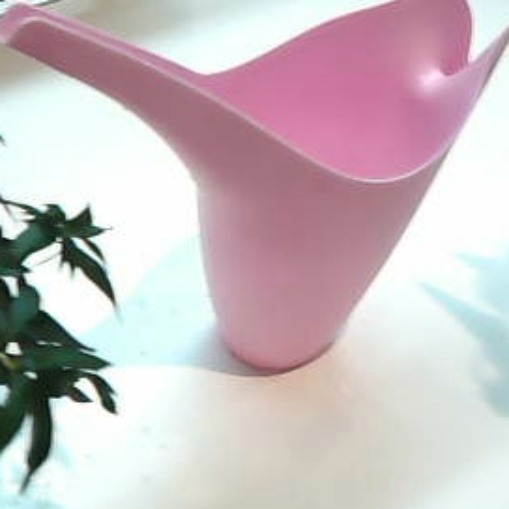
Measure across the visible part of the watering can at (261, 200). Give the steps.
Real span ≈ 19.9 cm
Edges: (256, 58), (269, 367)
Span in pixels = sqrt((269 - 256)^2 + (367 - 58)^2) = 309 px
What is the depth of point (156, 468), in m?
0.530
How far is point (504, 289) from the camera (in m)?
0.640
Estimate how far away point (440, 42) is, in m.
0.508
